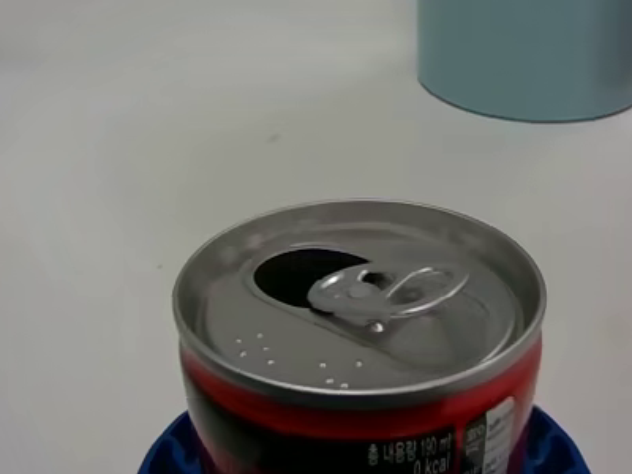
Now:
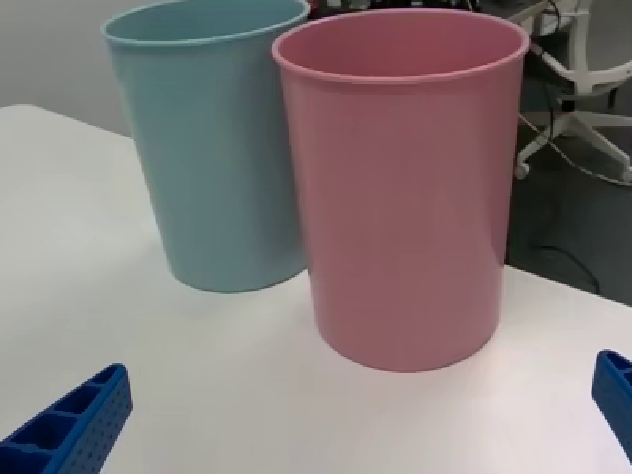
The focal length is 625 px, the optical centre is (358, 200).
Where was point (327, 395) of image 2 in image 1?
out of view
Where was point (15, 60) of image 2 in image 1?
out of view
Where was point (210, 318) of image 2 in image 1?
[525, 150]
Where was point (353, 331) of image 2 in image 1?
out of view
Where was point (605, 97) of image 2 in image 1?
out of view
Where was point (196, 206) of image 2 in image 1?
out of view
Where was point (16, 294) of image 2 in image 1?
[213, 107]
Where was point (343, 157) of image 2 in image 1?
out of view
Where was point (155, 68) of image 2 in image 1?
out of view
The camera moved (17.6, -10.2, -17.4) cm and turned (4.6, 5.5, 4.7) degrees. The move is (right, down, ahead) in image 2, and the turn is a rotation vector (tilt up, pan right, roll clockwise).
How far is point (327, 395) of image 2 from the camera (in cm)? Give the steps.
Same point in image 1: out of view, so can't triangulate
Estimated depth ≈ 43.1 cm
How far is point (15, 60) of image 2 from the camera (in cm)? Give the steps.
Same point in image 1: out of view, so can't triangulate
Estimated depth ≈ 147.4 cm
